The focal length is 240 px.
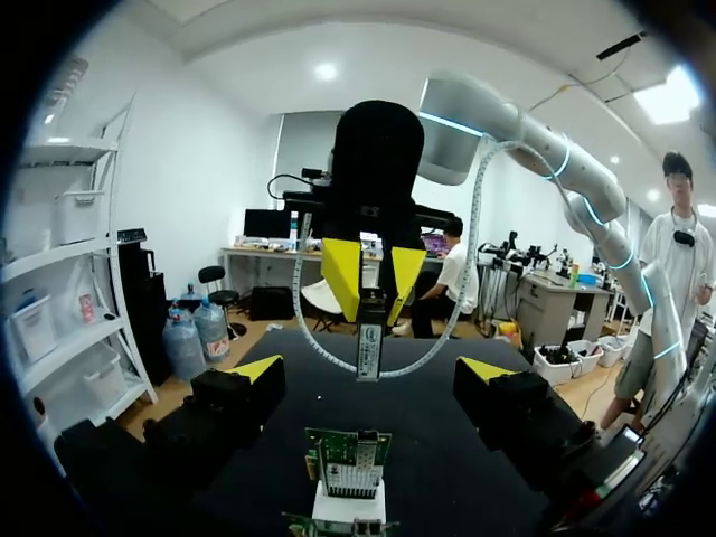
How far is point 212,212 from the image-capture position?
2030 mm

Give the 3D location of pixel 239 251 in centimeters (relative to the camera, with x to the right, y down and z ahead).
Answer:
(-139.3, -24.3, 226.5)

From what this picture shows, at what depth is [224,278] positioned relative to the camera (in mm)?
2368

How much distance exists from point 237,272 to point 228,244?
417 mm

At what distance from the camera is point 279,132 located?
2751 mm

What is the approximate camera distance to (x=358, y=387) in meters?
0.405

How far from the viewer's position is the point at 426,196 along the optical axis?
283.8cm

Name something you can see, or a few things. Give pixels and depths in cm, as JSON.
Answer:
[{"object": "optical module", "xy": [368, 332], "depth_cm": 13.1}]

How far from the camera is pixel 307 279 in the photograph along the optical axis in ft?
9.752

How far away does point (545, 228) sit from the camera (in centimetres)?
259.4

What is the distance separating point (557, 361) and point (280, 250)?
9.113ft

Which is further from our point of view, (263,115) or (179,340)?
(263,115)

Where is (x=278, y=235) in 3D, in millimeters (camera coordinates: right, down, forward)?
(-1126, -472, 2738)

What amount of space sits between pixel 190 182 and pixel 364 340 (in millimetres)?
2381

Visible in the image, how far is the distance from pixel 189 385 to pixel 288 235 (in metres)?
2.083

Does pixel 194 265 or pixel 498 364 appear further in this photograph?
pixel 194 265

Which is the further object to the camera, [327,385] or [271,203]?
[271,203]

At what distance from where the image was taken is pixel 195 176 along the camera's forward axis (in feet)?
5.366
